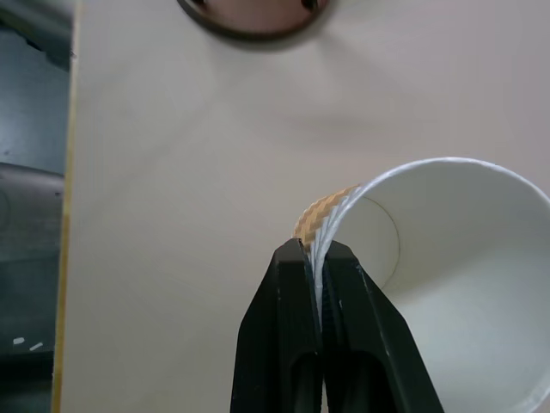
(1) Compare the depth of the spot at pixel (361, 311) and the spot at pixel (74, 64). Which is farther?
Solution: the spot at pixel (74, 64)
(2) Compare the depth of the spot at pixel (149, 37) and the spot at pixel (507, 309). Which is farther?
Solution: the spot at pixel (149, 37)
(3) Depth of the spot at pixel (312, 95) from the viewer? In millimeters, please. A rough figure will do.
Solution: 205 mm
(4) Could you estimate how far the spot at pixel (369, 141) is from the camera? In millimeters, please. A rough figure will do.
Solution: 207 mm
(5) Find the depth of the spot at pixel (320, 100). In millimeters, please. A rough figure will do.
Solution: 206 mm
